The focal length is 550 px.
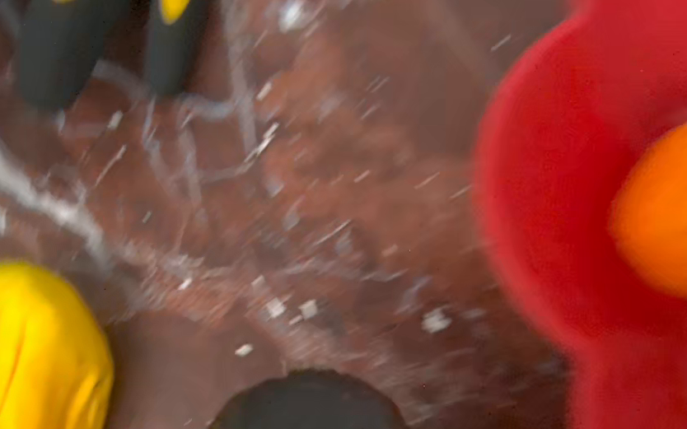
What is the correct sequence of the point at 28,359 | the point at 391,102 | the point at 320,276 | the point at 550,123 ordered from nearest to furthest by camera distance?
the point at 28,359
the point at 550,123
the point at 320,276
the point at 391,102

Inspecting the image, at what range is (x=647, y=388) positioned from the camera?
16.7 cm

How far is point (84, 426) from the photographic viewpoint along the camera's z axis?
0.154 meters

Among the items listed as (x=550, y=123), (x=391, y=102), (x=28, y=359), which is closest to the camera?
(x=28, y=359)

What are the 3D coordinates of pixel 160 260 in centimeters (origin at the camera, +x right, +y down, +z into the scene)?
(-6.6, 1.6, 19.3)

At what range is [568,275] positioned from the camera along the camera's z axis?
6.26 inches

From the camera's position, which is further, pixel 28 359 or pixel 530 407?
pixel 530 407

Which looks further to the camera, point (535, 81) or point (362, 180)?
point (362, 180)

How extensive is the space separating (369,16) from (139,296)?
132 millimetres

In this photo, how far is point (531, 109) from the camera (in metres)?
0.162

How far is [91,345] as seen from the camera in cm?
15.9

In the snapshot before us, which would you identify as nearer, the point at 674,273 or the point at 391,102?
the point at 674,273

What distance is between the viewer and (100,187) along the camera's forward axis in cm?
20.3

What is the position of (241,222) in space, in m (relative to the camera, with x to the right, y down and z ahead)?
(-0.038, 0.003, 0.199)

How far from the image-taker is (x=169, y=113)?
21.4 cm

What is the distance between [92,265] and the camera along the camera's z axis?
0.630 feet

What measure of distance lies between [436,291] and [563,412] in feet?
0.171

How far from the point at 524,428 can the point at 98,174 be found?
17.0 centimetres

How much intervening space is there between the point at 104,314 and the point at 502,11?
0.179m

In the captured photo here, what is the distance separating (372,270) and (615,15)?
0.097 meters

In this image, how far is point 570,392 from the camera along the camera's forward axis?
183mm

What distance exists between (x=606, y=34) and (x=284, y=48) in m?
0.108

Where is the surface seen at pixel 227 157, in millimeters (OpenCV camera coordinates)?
(-44, -19, 208)
